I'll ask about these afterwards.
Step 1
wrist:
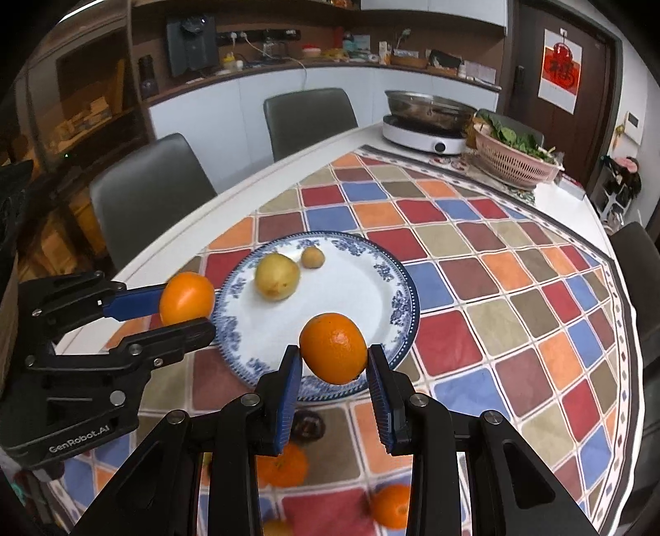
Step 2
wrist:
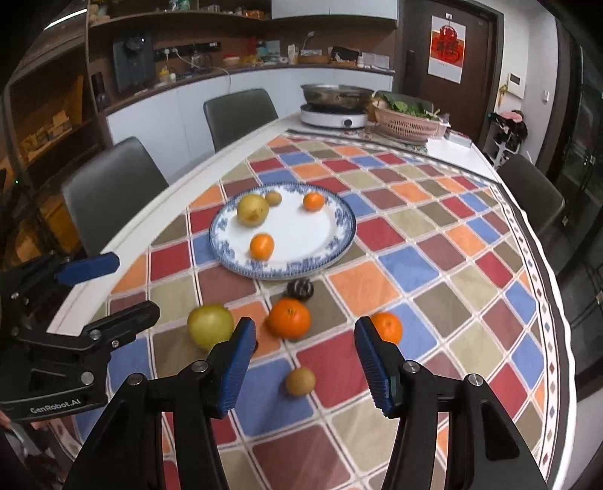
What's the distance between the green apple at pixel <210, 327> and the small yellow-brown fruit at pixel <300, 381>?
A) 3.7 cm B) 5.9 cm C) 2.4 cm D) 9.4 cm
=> D) 9.4 cm
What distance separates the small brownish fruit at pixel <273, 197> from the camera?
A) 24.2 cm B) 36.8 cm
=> B) 36.8 cm
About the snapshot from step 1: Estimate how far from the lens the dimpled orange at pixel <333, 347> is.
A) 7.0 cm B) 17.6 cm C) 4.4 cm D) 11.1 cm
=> D) 11.1 cm
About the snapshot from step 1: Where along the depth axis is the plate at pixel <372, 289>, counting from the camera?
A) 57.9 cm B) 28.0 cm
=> B) 28.0 cm
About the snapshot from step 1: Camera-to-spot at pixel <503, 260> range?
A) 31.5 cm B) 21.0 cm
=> A) 31.5 cm
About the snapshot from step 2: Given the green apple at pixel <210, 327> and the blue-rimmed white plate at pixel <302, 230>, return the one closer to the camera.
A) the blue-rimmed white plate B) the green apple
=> B) the green apple
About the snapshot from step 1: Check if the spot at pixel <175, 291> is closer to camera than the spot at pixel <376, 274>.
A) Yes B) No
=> A) Yes
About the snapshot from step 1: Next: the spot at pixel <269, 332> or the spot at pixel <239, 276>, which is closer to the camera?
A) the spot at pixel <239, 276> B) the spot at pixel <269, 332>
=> B) the spot at pixel <269, 332>
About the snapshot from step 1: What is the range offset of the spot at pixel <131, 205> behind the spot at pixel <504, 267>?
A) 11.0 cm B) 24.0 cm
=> B) 24.0 cm
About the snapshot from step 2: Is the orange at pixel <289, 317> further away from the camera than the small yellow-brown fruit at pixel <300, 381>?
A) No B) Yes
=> B) Yes
